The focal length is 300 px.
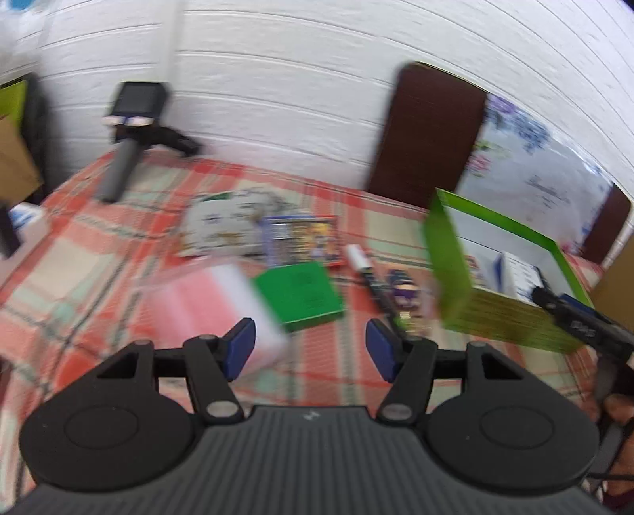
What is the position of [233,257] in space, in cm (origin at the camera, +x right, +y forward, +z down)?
(-7.7, 29.7, 0.2)

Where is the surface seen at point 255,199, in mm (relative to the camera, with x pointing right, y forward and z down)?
(-55, 301, -57)

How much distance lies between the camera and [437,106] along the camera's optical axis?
390 millimetres

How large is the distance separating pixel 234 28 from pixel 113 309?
41.2 cm

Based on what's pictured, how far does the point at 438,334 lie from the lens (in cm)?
27.4

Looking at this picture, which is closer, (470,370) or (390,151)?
(470,370)

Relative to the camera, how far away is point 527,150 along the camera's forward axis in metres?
0.407

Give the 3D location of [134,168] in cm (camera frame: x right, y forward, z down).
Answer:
(-24.9, 35.7, -12.3)

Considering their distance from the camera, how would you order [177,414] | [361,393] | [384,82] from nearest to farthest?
[177,414], [361,393], [384,82]

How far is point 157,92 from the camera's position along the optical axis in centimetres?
31.3

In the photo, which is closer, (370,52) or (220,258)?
(220,258)

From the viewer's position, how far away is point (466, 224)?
0.409m

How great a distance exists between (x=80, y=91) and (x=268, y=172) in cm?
42.6

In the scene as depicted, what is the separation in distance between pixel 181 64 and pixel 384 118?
342 millimetres

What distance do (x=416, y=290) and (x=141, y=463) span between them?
29.1cm

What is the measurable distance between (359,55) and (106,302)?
0.452 meters

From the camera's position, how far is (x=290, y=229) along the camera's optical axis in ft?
0.970

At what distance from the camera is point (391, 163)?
0.460 meters

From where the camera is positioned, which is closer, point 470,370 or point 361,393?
point 470,370

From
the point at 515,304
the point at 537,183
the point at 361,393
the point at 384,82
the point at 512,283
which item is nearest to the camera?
the point at 361,393

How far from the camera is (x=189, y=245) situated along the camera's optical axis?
10.73 inches

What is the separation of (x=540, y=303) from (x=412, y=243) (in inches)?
7.90

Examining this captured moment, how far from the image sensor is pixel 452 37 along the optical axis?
326mm
